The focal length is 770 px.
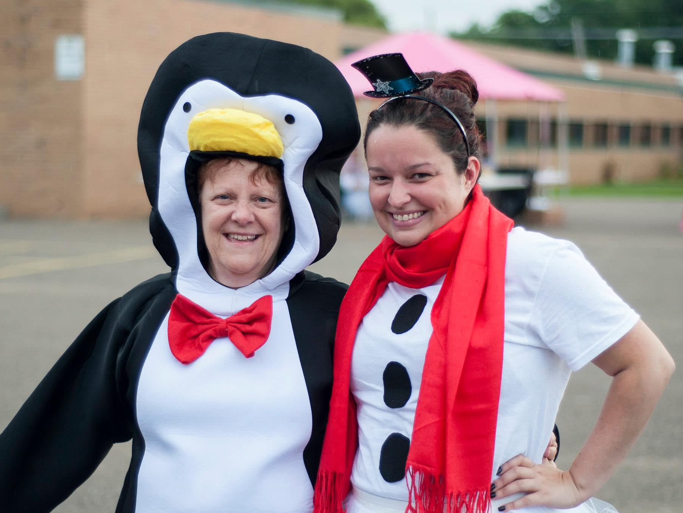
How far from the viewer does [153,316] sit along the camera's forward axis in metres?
2.15

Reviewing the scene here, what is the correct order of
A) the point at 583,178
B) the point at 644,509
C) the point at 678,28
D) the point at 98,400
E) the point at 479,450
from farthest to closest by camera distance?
1. the point at 678,28
2. the point at 583,178
3. the point at 644,509
4. the point at 98,400
5. the point at 479,450

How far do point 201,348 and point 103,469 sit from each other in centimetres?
230

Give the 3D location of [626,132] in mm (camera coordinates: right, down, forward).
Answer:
(13674, -5951, 37066)

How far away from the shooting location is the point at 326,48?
18016 mm

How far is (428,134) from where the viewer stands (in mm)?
1922

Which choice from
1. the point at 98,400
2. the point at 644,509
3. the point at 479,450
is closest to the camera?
the point at 479,450

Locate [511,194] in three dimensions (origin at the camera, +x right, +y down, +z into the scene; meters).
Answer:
(3.24, -1.18, 14.77)

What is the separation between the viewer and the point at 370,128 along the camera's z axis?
80.0 inches

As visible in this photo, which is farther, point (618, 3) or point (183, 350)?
point (618, 3)

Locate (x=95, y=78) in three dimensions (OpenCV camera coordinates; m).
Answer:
(-4.69, -3.39, 14.73)

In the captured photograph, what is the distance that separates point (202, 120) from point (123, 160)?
14.1m

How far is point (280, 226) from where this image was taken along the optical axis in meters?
2.16

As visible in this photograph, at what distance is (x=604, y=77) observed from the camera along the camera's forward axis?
3563 cm

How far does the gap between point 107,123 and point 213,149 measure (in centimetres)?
1390

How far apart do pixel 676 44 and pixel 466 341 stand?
2406 inches

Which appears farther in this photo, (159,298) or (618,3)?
(618,3)

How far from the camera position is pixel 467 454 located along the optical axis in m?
1.82

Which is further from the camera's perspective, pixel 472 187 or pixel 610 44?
pixel 610 44

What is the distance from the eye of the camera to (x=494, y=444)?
71.6 inches

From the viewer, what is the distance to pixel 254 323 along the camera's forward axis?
2027mm

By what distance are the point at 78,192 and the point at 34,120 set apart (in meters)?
1.64

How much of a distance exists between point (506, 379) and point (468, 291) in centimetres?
23
